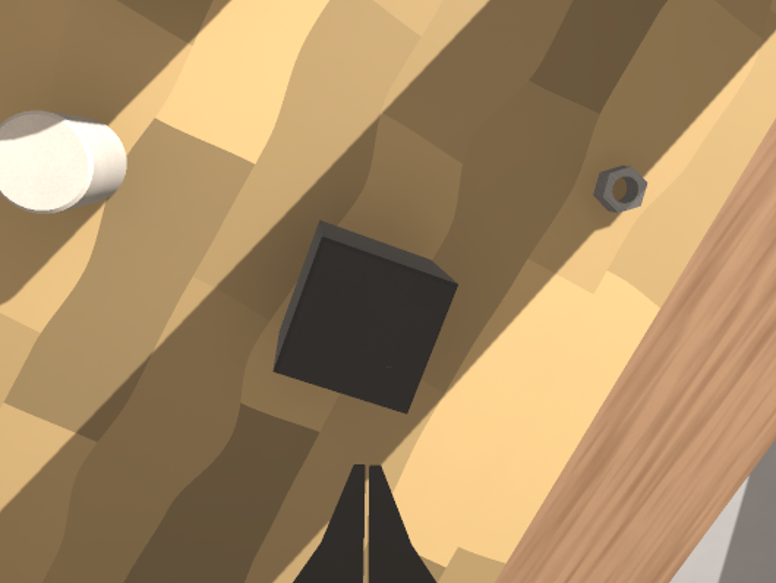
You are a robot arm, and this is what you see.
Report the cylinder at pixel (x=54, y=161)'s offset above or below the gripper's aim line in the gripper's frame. Up: 61 millimeters.
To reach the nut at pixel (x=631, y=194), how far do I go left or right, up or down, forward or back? Right: 103 millimeters; up: 48 millimeters; forward: 133 millimeters.
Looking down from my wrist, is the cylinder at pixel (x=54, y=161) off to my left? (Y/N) Y.
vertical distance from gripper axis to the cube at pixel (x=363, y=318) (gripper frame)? Up: 11 millimeters.
